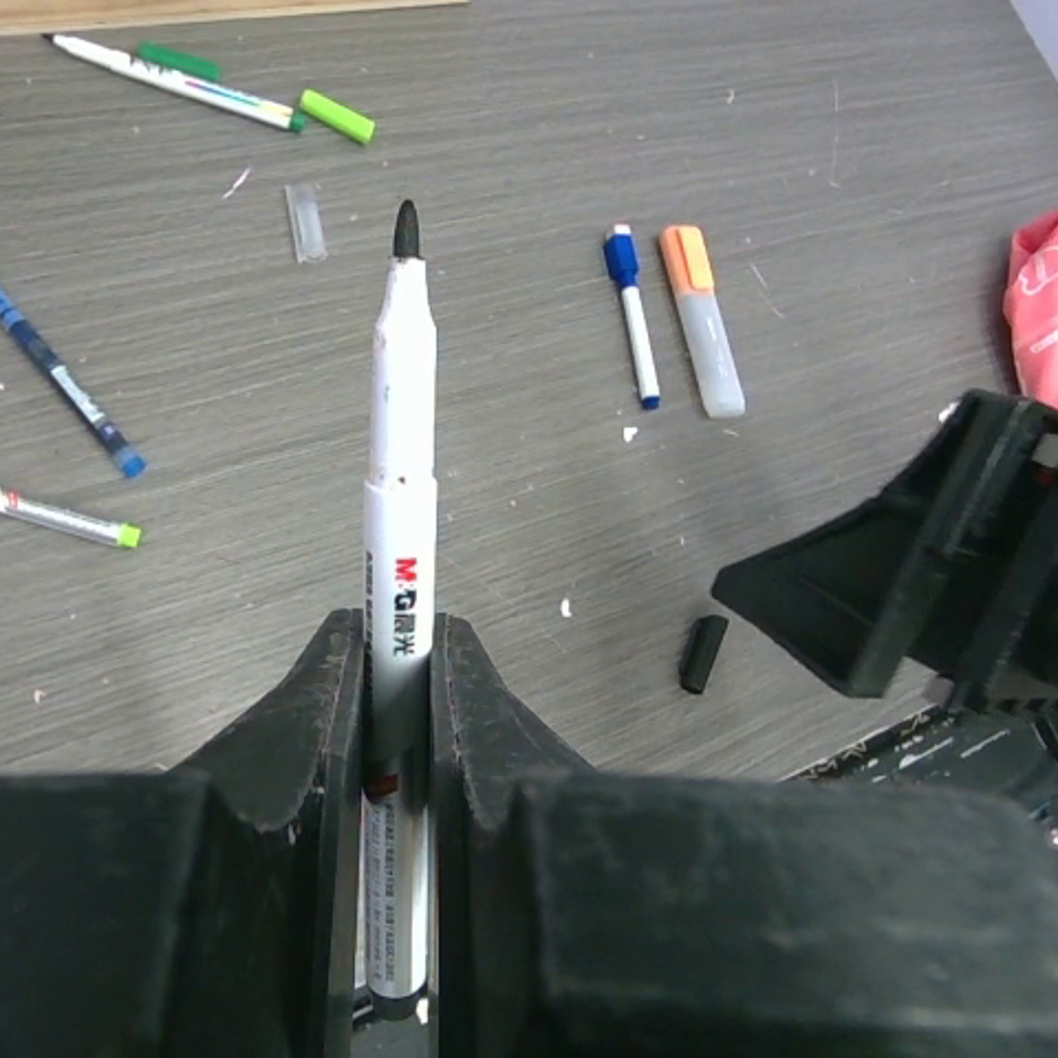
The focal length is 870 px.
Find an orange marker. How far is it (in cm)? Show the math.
Location: (682, 243)
Endpoints: (677, 225), (727, 418)
Size in pixels = √((727 − 677)² + (418 − 225)²) = 199 px
Physical size ≈ 11.7 cm
Depth = focal length × physical size ÷ size in pixels = 870 × 11.7 ÷ 199 = 51.2 cm
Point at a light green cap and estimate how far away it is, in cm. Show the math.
Location: (316, 104)
Endpoints: (300, 98), (371, 134)
Size in pixels = √((371 − 300)² + (134 − 98)²) = 80 px
Physical size ≈ 4.2 cm
Depth = focal length × physical size ÷ size in pixels = 870 × 4.2 ÷ 80 = 45.7 cm
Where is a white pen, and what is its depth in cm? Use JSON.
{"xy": [397, 508], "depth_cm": 11.5}
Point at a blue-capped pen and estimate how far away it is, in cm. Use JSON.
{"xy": [618, 247], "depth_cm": 48.1}
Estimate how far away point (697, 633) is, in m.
0.43
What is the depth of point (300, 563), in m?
0.39
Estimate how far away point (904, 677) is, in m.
0.47
